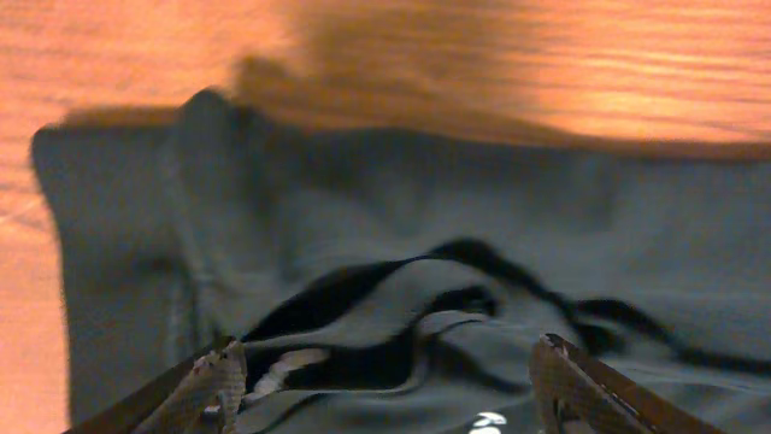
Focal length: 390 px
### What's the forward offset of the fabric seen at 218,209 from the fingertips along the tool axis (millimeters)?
94 mm

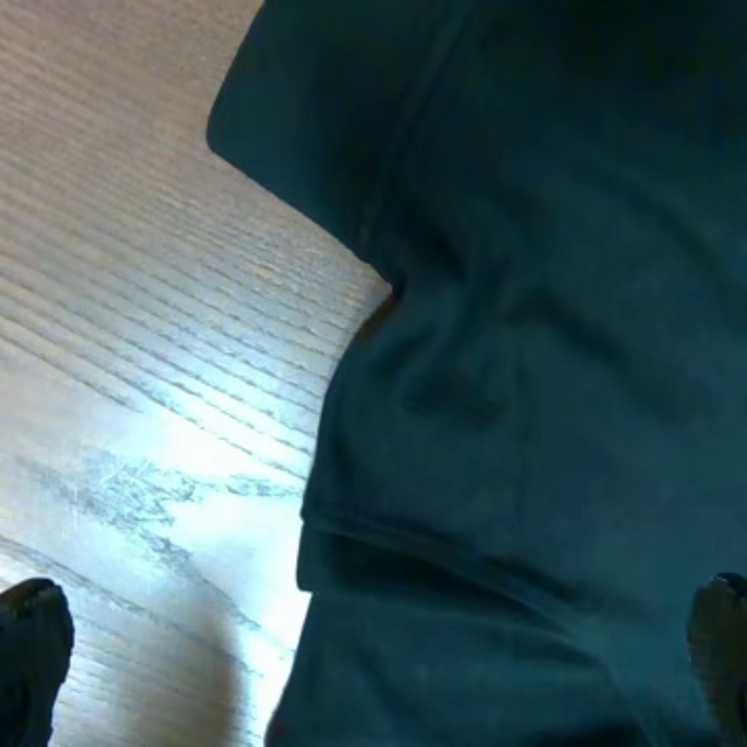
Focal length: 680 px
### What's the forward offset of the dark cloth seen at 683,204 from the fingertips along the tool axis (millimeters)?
174 mm

